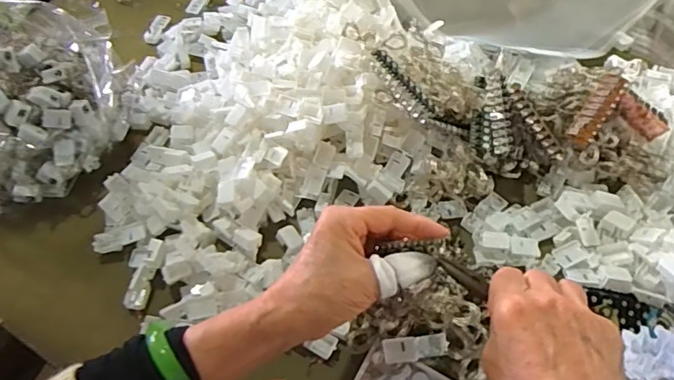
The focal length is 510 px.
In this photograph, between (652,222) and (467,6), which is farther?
(467,6)

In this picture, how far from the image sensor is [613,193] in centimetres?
54.2

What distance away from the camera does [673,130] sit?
586 mm

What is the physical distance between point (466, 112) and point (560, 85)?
0.106m

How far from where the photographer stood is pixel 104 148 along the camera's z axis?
55.3 cm

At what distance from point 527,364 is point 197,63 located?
0.545 meters

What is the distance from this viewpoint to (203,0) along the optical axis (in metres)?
0.748

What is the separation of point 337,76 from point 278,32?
107 millimetres

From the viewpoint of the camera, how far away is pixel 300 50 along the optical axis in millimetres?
574

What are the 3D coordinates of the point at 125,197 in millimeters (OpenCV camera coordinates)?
(-226, 9, 521)

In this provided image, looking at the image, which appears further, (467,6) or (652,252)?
(467,6)

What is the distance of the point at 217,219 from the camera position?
20.41 inches

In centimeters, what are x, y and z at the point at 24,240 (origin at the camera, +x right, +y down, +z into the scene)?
(-33.6, 5.4, 51.8)

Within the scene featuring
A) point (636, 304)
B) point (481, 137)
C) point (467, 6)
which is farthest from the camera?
point (467, 6)

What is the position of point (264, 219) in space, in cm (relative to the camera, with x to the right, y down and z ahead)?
(-7.8, 3.1, 52.9)

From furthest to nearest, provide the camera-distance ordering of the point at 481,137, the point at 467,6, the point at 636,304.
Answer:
the point at 467,6
the point at 481,137
the point at 636,304

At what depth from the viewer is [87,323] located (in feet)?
1.567

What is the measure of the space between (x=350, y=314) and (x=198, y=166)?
0.827ft

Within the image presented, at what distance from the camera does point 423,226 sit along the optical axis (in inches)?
14.47

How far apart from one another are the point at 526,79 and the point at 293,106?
0.297 metres

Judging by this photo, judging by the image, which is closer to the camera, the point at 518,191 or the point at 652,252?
the point at 652,252

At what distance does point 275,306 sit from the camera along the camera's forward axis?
0.337 m

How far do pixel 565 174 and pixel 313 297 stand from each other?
1.193 ft
